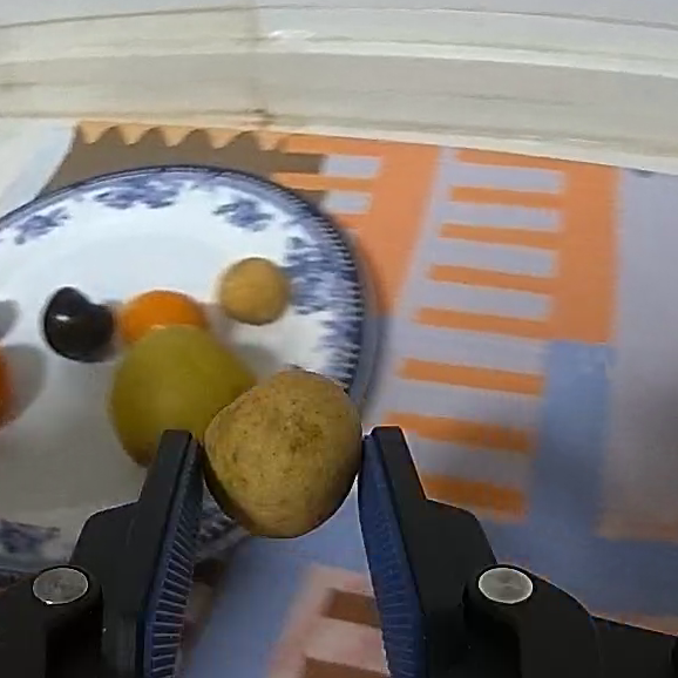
From which side should air be blown at the yellow-green fruit at (180, 391) to move it away from the photo's middle, right or left? Format: JSON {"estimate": "right"}
If the brown-yellow russet fruit at (283, 452) gets picked up only if it is not farther from the camera than the small tan fruit at (255, 287), does the brown-yellow russet fruit at (283, 452) get picked up? Format: JSON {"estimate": "yes"}
If a person described the yellow-green fruit at (180, 391) as being to the left of the brown-yellow russet fruit at (283, 452) here, did they make an error? Format: JSON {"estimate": "no"}
If the gripper traveled in a straight line from the camera to each object, which trip would be shorter, the brown-yellow russet fruit at (283, 452) or the yellow-green fruit at (180, 391)? Format: JSON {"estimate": "the brown-yellow russet fruit"}
